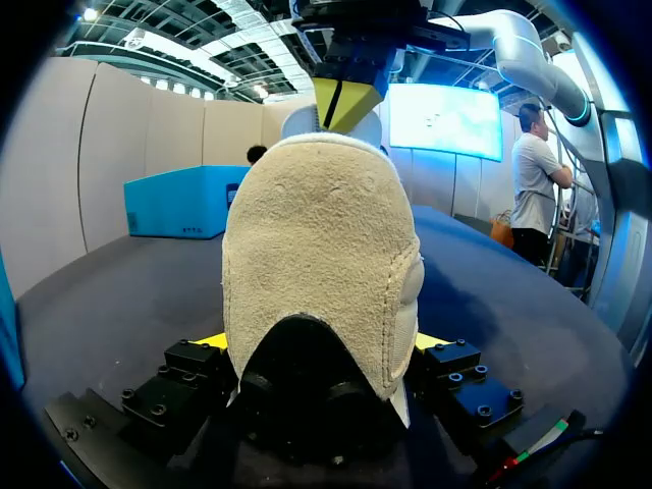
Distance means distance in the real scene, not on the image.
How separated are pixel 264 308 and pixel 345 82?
12.9cm

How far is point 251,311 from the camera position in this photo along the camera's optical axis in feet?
0.235

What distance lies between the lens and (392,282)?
0.068 meters

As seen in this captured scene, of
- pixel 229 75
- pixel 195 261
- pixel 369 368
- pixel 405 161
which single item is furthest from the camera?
pixel 229 75

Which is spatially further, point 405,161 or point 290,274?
point 405,161

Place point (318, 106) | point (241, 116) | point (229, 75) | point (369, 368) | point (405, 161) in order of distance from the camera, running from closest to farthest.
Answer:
1. point (369, 368)
2. point (318, 106)
3. point (405, 161)
4. point (241, 116)
5. point (229, 75)

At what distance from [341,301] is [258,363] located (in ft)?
0.115

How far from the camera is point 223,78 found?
326.2 centimetres

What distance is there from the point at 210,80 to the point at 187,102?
2.900 m

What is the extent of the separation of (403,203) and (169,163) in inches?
92.78

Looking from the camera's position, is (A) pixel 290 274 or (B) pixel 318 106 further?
(B) pixel 318 106

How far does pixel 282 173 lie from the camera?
6.9 cm

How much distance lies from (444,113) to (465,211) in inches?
37.74

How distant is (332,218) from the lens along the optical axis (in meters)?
0.067

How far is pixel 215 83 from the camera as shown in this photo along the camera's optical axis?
329.6cm

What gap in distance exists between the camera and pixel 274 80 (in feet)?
12.697

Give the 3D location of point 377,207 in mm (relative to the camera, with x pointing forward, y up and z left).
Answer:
(69, 14, -18)

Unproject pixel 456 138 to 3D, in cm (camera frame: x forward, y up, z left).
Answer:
(140.9, 95.4, -114.0)

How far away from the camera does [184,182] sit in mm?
335

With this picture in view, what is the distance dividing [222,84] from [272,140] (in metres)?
3.007

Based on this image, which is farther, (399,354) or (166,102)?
(166,102)

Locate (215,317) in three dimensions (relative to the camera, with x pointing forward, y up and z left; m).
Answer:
(0.163, -0.059, 0.093)

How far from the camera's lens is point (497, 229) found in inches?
49.48
